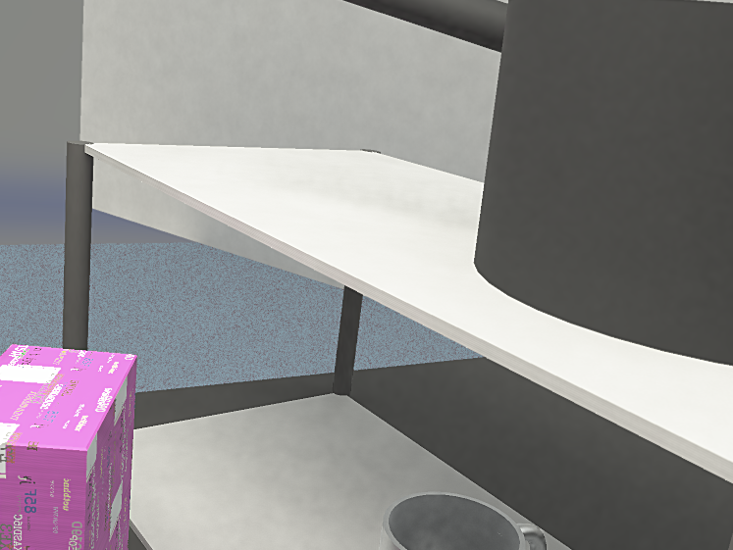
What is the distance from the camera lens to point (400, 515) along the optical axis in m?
0.468

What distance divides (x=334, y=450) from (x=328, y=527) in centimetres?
11.4

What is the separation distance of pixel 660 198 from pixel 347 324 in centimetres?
51.4

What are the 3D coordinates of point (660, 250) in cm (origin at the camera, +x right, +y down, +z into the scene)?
(10.0, -0.8, 28.1)

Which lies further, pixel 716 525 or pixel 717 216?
pixel 716 525

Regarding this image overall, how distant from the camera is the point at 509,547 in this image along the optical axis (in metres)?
0.458

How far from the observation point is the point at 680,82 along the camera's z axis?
26.8 cm

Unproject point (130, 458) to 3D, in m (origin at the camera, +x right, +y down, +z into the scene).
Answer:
(-0.121, 0.094, 0.424)

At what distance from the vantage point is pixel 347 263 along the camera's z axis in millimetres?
352

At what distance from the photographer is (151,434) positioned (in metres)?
0.673

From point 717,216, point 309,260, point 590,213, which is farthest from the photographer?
point 309,260

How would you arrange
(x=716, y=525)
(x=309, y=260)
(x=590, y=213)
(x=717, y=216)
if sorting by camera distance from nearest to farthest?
(x=717, y=216) < (x=590, y=213) < (x=309, y=260) < (x=716, y=525)

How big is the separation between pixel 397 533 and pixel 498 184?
229 mm

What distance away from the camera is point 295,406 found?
0.758 m

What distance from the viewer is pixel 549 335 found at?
0.950 feet

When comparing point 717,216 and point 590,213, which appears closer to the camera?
point 717,216

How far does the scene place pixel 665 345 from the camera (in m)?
0.287

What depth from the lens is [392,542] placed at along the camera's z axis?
0.426 m

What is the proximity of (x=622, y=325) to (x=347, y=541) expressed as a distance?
0.330 meters

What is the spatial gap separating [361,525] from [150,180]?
0.279 m

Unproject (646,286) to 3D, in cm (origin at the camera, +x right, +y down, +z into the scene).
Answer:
(9.6, 0.4, 28.6)

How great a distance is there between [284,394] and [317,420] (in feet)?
0.224
